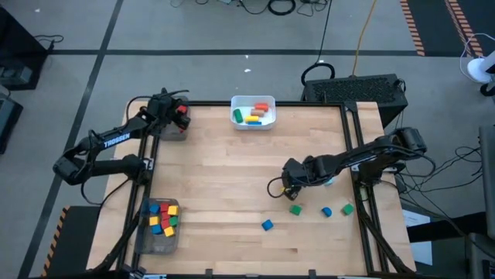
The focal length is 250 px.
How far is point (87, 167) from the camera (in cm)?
68.2
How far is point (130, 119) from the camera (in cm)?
83.0
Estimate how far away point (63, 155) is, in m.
0.69
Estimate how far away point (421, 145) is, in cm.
65.5
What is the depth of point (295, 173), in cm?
78.2
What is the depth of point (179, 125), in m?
1.00
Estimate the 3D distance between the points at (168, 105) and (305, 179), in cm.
57.7
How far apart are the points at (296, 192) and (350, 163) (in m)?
0.25
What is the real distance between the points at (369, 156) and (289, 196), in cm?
31.9
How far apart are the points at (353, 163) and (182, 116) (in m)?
0.65
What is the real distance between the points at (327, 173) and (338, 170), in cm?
3.5
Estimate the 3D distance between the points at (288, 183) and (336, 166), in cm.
15.8
